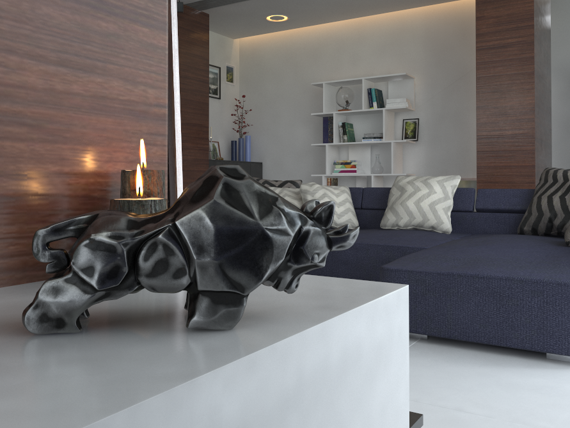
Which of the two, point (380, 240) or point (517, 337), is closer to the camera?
point (517, 337)

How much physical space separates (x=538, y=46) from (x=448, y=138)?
60.5 inches

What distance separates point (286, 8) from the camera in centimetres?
604

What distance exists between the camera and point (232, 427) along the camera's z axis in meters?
0.43

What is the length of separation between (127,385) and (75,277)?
150 millimetres

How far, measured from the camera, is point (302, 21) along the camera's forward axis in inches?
257

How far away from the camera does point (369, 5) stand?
595cm

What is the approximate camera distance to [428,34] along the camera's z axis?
240 inches

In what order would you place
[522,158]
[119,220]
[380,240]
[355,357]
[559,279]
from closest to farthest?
[119,220], [355,357], [559,279], [380,240], [522,158]

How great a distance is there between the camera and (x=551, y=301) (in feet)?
6.71

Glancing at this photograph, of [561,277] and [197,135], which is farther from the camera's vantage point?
[197,135]

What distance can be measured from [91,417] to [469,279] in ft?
6.68

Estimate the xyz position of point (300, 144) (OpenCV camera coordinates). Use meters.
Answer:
(0.19, -0.87, 7.02)

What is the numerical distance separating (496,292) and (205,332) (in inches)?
73.1

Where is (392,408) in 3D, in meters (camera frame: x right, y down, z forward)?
(0.13, 0.23, 0.71)

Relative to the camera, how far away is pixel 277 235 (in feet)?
1.64

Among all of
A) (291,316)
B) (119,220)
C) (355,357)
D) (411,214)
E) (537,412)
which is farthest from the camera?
(411,214)

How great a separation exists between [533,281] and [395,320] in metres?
1.56

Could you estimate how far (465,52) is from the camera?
5911 millimetres

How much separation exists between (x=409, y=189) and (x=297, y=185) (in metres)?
0.99

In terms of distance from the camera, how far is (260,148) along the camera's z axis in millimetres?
7337

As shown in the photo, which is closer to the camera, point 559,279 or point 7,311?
point 7,311

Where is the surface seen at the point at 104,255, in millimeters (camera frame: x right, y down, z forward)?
(-155, 35, 486)
